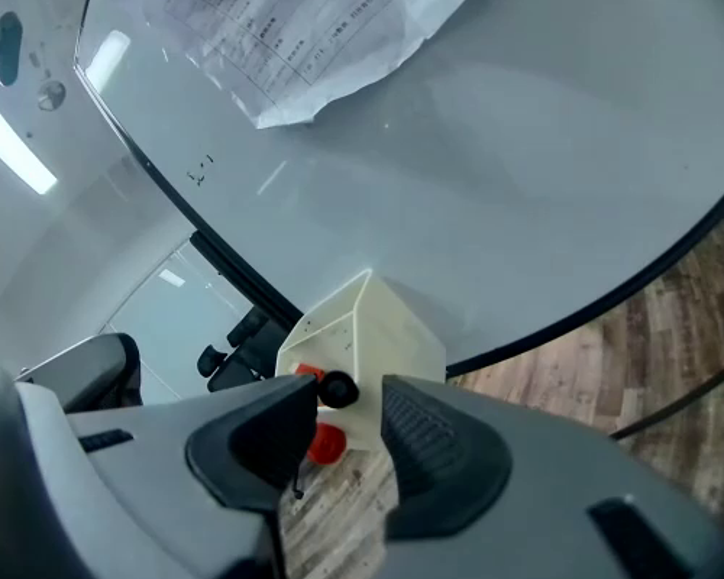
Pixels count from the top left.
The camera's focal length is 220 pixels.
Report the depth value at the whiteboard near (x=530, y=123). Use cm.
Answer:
About 8.6 centimeters
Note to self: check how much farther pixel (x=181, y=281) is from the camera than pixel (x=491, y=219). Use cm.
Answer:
About 184.7 centimeters
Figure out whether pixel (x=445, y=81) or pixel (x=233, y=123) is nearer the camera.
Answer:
Pixel (x=445, y=81)
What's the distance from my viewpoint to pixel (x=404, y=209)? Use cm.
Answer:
About 14.3 centimeters
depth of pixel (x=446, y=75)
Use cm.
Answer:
About 8.5 centimeters
